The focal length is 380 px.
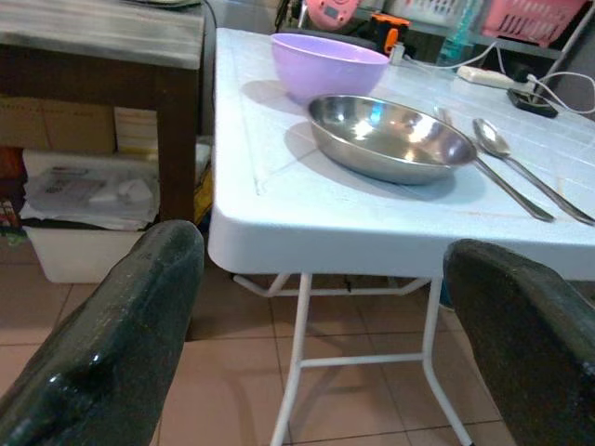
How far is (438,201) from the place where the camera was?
0.31 meters

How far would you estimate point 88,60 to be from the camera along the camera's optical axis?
544 mm

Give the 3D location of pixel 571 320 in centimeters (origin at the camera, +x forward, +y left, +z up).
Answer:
(6.2, -4.4, -1.6)

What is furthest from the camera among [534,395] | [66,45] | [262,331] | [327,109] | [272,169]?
[262,331]

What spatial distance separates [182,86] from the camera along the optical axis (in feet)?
1.94

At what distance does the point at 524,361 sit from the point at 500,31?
1118mm

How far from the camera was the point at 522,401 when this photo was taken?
6.9cm

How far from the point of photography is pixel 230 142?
13.20 inches

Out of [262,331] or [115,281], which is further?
[262,331]

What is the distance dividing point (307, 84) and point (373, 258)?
237mm

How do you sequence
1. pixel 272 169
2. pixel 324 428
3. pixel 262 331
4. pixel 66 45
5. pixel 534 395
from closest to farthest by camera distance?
1. pixel 534 395
2. pixel 272 169
3. pixel 66 45
4. pixel 324 428
5. pixel 262 331

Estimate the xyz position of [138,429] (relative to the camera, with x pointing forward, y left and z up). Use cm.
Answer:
(6.7, 2.9, -3.7)

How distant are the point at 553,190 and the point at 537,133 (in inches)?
10.38

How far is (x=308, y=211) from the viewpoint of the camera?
0.26 m

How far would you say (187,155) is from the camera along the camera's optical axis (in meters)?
0.67

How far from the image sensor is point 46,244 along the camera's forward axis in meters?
0.94

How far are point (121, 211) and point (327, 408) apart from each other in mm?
697

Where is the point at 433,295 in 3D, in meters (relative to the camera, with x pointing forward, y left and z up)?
(0.889, -0.312, -0.178)

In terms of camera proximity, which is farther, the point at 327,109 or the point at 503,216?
the point at 327,109

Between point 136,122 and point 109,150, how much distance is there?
0.381 ft

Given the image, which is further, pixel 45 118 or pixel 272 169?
pixel 45 118

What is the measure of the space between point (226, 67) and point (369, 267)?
0.42 meters

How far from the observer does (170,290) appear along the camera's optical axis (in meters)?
0.08
